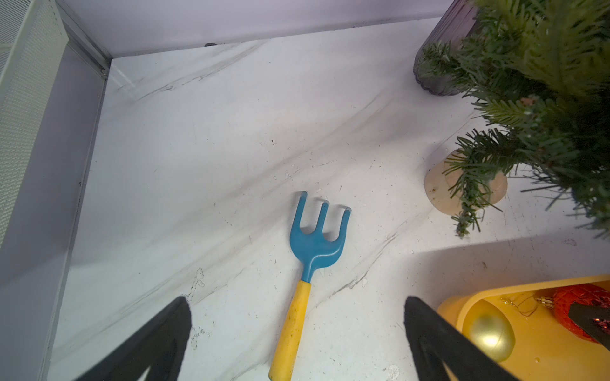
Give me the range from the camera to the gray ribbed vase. 0.289m.
